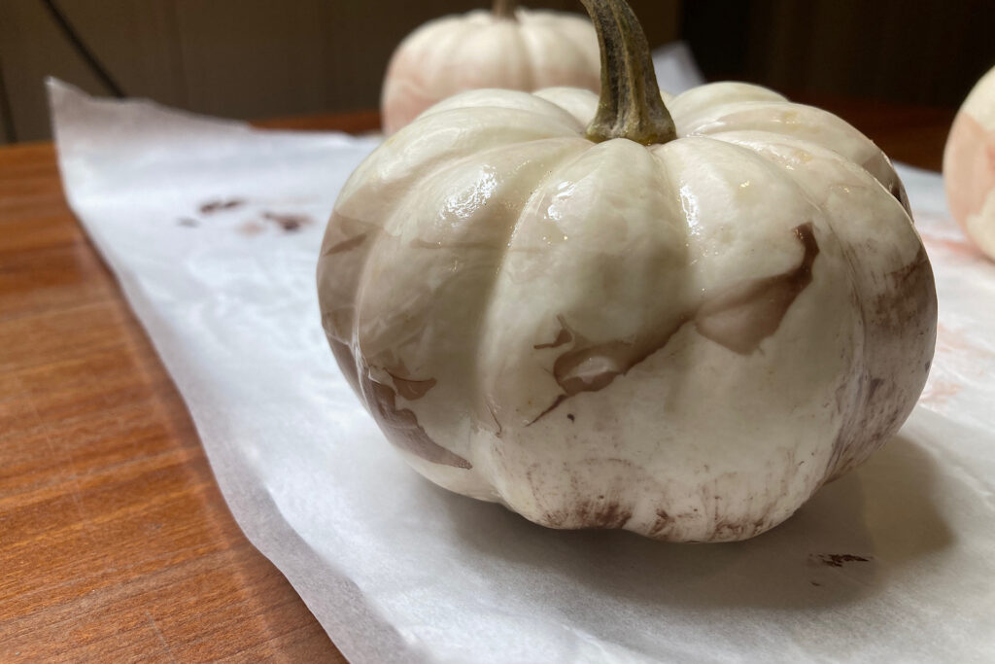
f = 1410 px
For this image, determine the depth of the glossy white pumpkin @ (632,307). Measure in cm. 19.7 cm.
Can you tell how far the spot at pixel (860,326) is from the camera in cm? 20.3 cm.
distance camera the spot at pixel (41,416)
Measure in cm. 27.2 cm.
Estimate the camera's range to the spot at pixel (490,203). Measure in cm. 20.8 cm.
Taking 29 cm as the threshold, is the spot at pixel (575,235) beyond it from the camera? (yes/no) No.
